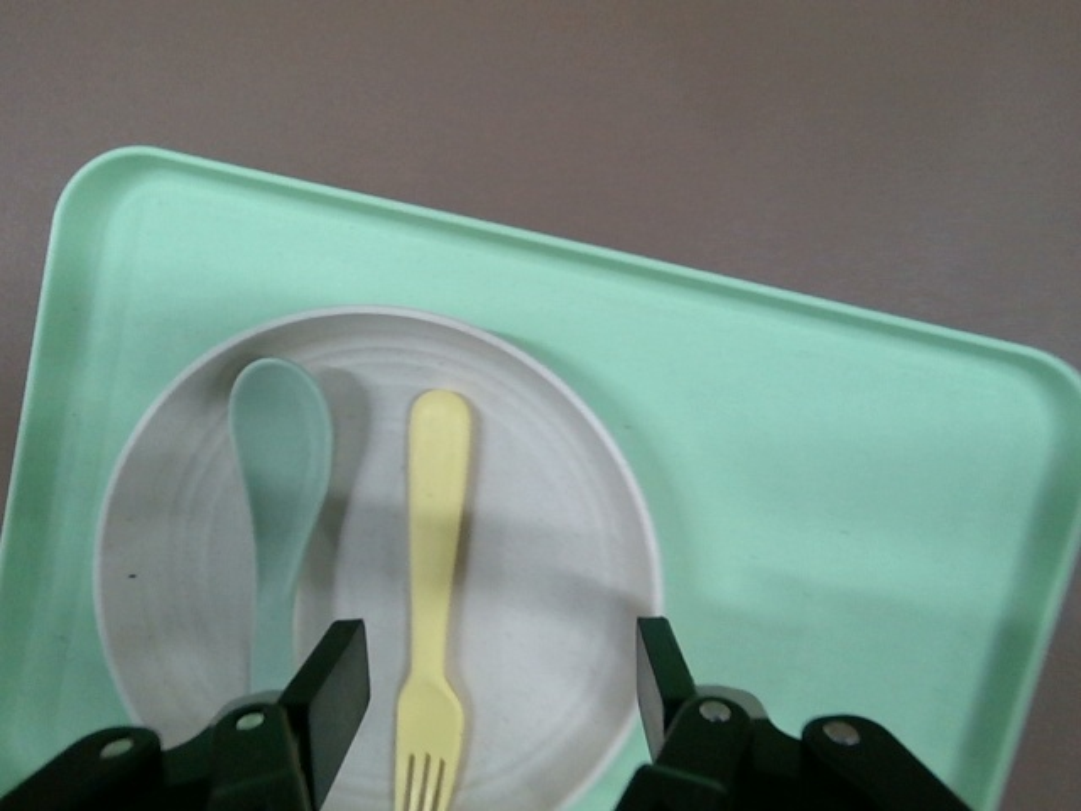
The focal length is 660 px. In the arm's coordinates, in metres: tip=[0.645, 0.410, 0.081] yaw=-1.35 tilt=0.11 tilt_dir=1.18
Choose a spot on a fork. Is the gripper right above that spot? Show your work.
Fork: at (436, 560)
Where the gripper would land: (533, 557)
Error right in the picture ≈ -0.036 m
Error up in the picture ≈ 0.000 m
Picture right, in the arm's axes = (cos(yaw), sin(yaw)) = (cos(-1.35), sin(-1.35)) = (0.219, -0.976)
Picture up, in the arm's axes = (-sin(yaw), cos(yaw)) = (0.976, 0.219)
Move = error right · picture right + error up · picture up = -0.036 · (0.219, -0.976) + 0.000 · (0.976, 0.219) = (-0.008, 0.035) m
New position = tip + move = (0.645, 0.410) + (-0.008, 0.035) = (0.637, 0.445) m
Length of the move = √((-0.008)² + 0.035²) = 0.036 m
Lined up (within 0.02 m)? 0.036 ≥ 0.02, so no
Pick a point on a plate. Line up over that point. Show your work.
Plate: at (541, 526)
Where the gripper would land: (533, 557)
Error right in the picture ≈ 0.003 m
Error up in the picture ≈ 0.012 m
Picture right, in the arm's axes = (cos(yaw), sin(yaw)) = (cos(-1.35), sin(-1.35)) = (0.219, -0.976)
Picture up, in the arm's axes = (-sin(yaw), cos(yaw)) = (0.976, 0.219)
Move = error right · picture right + error up · picture up = 0.003 · (0.219, -0.976) + 0.012 · (0.976, 0.219) = (0.012, 0.000) m
New position = tip + move = (0.645, 0.410) + (0.012, 0.000) = (0.657, 0.410) m
Length of the move = √(0.012² + 0.000²) = 0.012 m
Lined up already (within 0.02 m)? 0.012 < 0.02, so yes
